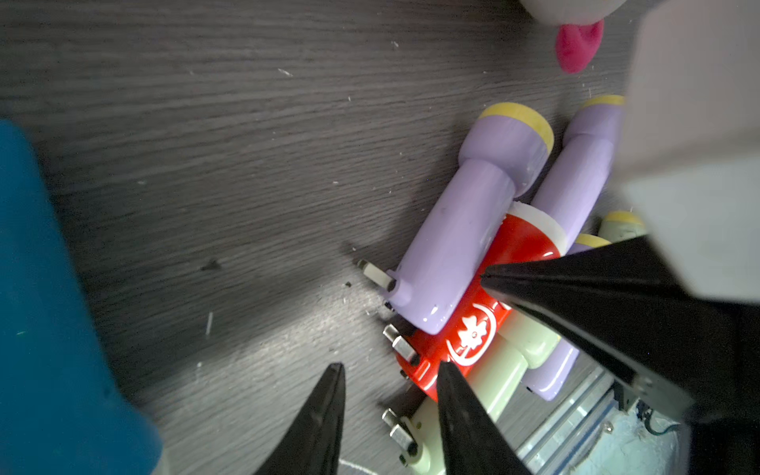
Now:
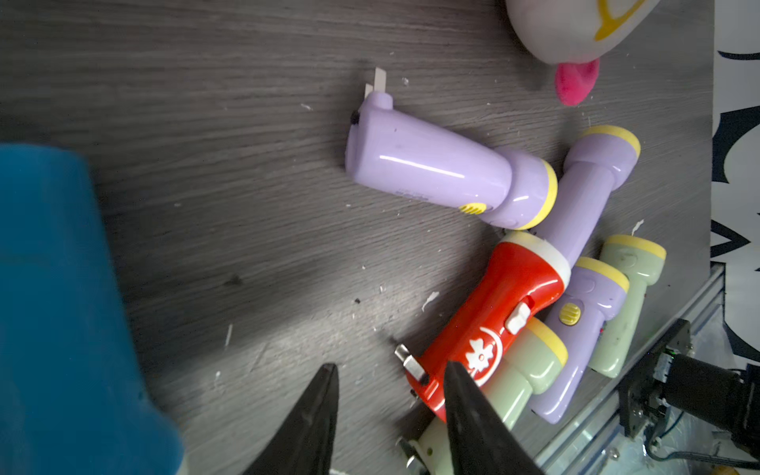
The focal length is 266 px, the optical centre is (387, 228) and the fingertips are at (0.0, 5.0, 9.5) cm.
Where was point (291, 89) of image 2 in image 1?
[266, 52]
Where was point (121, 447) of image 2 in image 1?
[86, 449]
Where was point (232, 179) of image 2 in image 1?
[203, 154]
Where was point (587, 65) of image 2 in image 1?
[590, 26]
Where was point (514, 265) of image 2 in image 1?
[511, 239]
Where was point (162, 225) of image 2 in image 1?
[125, 206]
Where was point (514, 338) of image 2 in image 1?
[508, 312]
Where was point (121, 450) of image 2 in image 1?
[86, 452]
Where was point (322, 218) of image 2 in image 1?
[306, 197]
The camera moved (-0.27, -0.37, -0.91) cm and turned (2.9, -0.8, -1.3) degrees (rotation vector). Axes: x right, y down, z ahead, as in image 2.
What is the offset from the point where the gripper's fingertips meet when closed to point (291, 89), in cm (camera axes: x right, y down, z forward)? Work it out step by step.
Match in image 1: (266, 52)
Lens distortion: small
Corrected for the turn = (266, 52) rotated by (-2.9, 0.8, 1.3) degrees = (278, 69)
Shift in y = 69 - 89 = -20 px
Pixels from centre = 69 - 228 = -159 px
Depth = (focal length · move down - pixels from centre · move ahead) / shift = (266 · (-0.37) - (-159) · (-0.91)) / (-20) = (-98.42 - 144.69) / (-20) = -243.11 / (-20) = 12.2 cm
Right of the camera ≈ -4.4 cm
Down from the camera ≈ -6.0 cm
From the fingertips = (right, down, depth) - fingertips = (-4.4, -6.0, 12.2) - (0.0, 5.0, 9.5) = (-4.4, -11.0, 2.7) cm
Between the fingers? no
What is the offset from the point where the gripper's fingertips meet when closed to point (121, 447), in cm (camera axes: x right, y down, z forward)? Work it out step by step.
Match in image 1: (86, 449)
Lens distortion: small
Corrected for the turn = (86, 449) rotated by (-2.9, 0.8, 1.3) degrees = (76, 462)
Shift in x = 76 - 121 = -45 px
Pixels from centre = 76 - 387 = -311 px
Depth = (focal length · move right - pixels from centre · move ahead) / shift = (266 · (-0.27) - (-311) · (-0.91)) / (-45) = (-71.82 - 283.01) / (-45) = -354.83 / (-45) = 7.9 cm
Right of the camera ≈ -7.9 cm
Down from the camera ≈ 6.1 cm
From the fingertips = (right, down, depth) - fingertips = (-7.9, 6.1, 7.9) - (0.0, 5.0, 9.5) = (-7.9, 1.1, -1.6) cm
Between the fingers? no
